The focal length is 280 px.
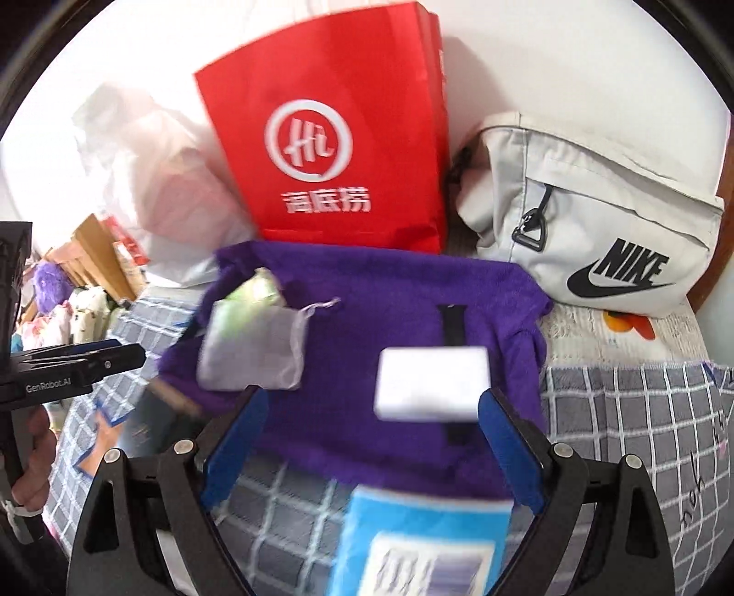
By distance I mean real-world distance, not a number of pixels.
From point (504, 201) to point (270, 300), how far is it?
0.804ft

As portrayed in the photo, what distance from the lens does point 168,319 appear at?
324 mm

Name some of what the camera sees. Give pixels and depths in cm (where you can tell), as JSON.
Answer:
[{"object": "blue box", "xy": [427, 541], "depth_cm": 10.6}, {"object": "green tissue pack", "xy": [250, 294], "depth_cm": 27.4}, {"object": "white sponge block", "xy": [431, 383], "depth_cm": 19.0}, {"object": "grey mesh drawstring pouch", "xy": [253, 353]}, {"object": "grey Nike bag", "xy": [597, 220], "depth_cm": 17.9}, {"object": "black strap", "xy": [452, 321], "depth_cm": 25.8}]

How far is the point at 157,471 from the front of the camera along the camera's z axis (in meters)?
0.052

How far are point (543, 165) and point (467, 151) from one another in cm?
9.8

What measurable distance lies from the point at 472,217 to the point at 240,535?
0.356 meters

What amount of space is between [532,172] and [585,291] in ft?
0.418

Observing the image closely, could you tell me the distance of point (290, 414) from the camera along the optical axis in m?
0.218

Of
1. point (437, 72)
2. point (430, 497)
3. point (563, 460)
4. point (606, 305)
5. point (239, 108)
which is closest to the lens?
point (563, 460)

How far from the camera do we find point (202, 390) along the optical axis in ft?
0.736

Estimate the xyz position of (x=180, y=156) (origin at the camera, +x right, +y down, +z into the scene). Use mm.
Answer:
(-247, -200, 260)

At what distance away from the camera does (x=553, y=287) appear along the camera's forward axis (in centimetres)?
23.8

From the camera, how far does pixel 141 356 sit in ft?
0.522

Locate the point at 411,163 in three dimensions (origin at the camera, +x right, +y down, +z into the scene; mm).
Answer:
(33, -126, 216)

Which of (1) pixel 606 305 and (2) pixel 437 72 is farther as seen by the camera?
(1) pixel 606 305

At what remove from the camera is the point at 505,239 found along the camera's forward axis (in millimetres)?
244

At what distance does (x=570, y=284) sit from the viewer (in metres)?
0.227
